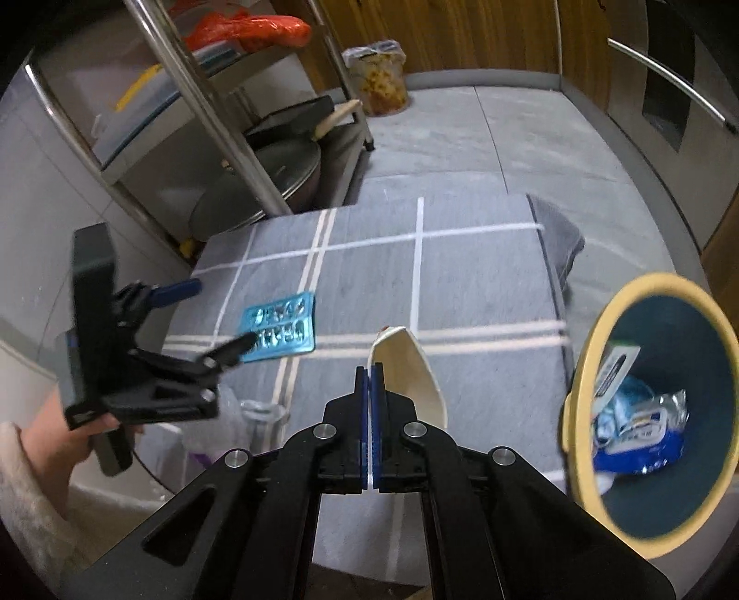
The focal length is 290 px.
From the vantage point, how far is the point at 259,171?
34.4cm

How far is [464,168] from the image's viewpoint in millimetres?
687

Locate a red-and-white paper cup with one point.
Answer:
(410, 374)

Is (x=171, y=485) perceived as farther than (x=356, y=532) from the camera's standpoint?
Yes

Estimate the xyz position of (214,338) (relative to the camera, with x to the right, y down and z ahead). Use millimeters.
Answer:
(-199, 42, 324)

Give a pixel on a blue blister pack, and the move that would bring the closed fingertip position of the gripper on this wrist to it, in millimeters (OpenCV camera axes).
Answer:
(281, 330), offset (-95, -10, 161)

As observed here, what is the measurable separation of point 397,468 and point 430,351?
7.02 inches

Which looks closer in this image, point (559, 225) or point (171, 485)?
point (171, 485)

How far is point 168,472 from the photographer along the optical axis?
0.242 metres

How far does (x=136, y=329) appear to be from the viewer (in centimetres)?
17.3

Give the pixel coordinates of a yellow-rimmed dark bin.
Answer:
(582, 369)

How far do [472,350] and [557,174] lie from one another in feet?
2.237

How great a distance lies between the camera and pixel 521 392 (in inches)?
7.80

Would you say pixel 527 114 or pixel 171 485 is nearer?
pixel 171 485

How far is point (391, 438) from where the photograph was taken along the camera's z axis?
81mm

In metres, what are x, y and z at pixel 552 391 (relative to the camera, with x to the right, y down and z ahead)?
(0.146, 0.069, 0.188)

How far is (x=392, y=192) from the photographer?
2.332ft

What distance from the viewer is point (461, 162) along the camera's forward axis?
2.315ft

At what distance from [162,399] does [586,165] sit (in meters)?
1.005

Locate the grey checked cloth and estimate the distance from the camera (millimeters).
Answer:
(480, 286), 256 millimeters

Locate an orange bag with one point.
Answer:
(249,27)

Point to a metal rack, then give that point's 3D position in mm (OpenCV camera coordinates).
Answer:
[216, 115], at (-190, -234, 255)

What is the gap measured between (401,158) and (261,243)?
59.4 centimetres
